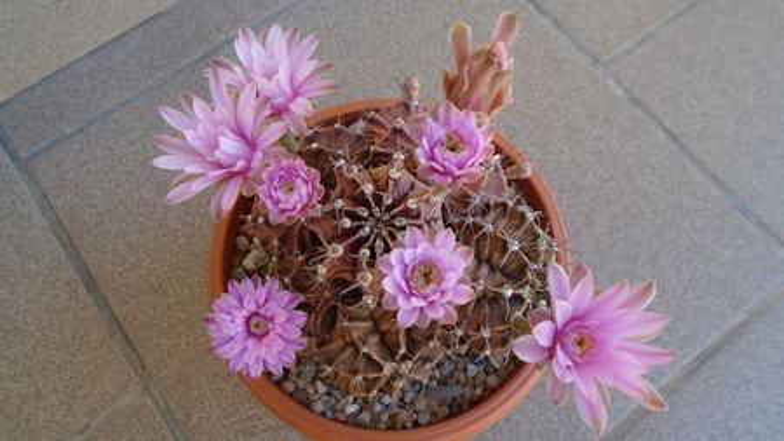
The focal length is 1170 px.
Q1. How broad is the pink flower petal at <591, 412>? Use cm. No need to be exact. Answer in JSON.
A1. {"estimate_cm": 1}

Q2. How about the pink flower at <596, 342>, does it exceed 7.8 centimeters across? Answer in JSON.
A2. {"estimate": false}

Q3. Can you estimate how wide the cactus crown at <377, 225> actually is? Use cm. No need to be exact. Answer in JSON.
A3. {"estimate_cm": 12}

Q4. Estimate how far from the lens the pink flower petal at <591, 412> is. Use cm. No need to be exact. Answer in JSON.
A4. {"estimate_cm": 40}

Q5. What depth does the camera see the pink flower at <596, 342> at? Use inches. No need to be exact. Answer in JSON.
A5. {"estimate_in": 16}

